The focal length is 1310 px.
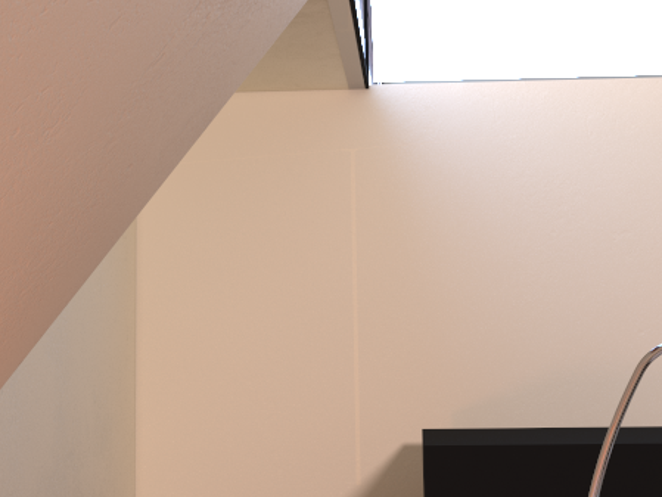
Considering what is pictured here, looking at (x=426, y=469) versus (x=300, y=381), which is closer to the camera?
(x=426, y=469)

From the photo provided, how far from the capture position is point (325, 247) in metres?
4.43

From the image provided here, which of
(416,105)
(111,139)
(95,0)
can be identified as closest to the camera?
(95,0)

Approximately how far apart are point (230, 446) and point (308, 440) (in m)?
0.26

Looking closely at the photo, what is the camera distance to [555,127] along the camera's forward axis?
14.5 ft

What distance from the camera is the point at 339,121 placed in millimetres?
4471

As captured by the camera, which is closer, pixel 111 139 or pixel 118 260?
pixel 111 139

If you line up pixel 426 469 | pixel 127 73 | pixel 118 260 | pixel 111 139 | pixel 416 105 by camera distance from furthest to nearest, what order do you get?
pixel 416 105 > pixel 118 260 > pixel 426 469 > pixel 111 139 > pixel 127 73

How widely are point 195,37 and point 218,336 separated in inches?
111

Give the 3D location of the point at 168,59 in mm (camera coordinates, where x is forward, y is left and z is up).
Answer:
(1632, 203, 236)

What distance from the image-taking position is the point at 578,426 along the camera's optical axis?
14.2 ft

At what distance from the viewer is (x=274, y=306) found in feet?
14.5

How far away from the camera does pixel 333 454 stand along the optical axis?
4.36 meters

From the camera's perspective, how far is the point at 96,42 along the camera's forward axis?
138 cm

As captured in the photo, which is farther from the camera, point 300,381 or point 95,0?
point 300,381

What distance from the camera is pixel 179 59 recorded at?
1.67 metres

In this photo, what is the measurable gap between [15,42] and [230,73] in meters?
0.73

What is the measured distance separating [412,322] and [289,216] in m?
0.55

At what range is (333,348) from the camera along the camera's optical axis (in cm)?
439

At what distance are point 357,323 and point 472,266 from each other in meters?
0.43

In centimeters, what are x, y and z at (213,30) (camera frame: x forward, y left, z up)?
(171, 15, 29)

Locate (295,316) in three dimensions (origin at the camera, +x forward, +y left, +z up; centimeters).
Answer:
(441, 12, -23)

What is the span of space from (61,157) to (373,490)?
9.84 ft
